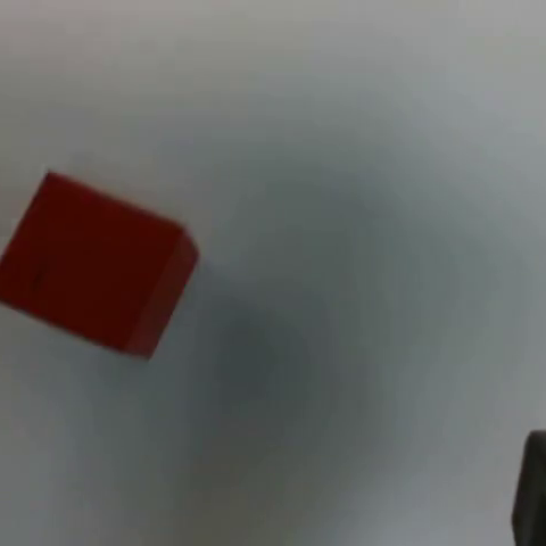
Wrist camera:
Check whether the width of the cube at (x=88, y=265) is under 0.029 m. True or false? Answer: False
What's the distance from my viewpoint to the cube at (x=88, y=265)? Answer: 9.3 in
